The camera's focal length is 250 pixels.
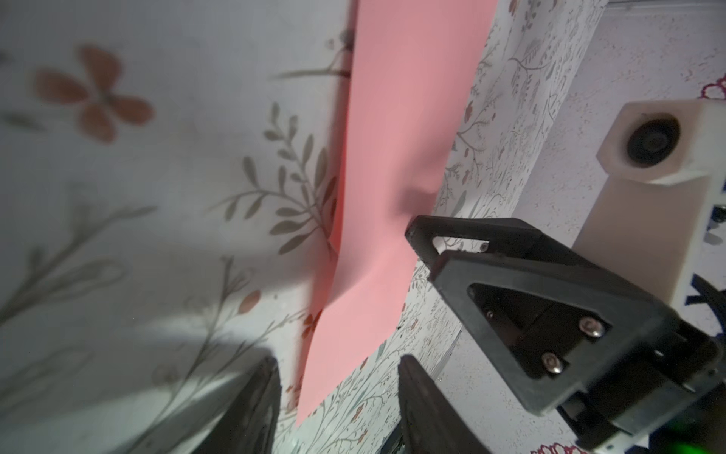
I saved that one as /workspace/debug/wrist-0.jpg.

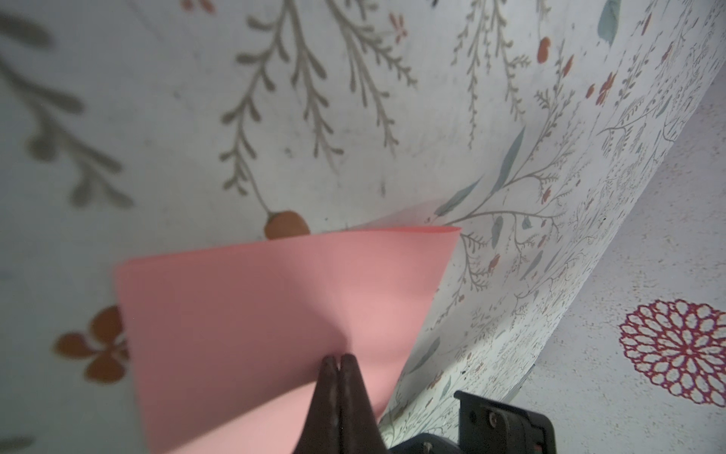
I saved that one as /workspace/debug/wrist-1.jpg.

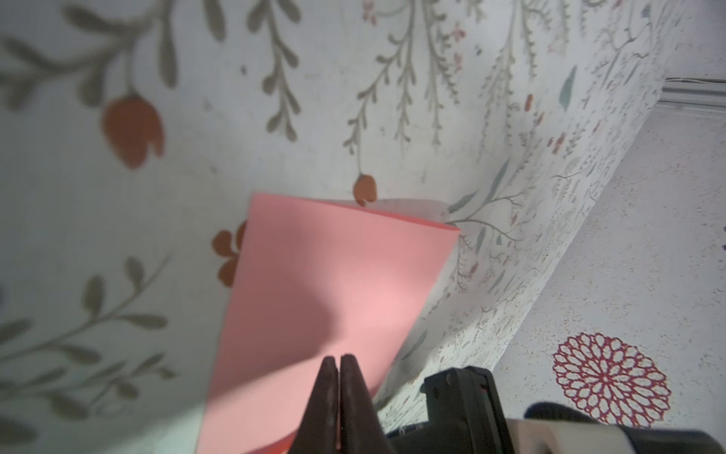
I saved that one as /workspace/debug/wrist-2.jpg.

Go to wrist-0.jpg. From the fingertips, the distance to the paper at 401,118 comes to 4 inches.
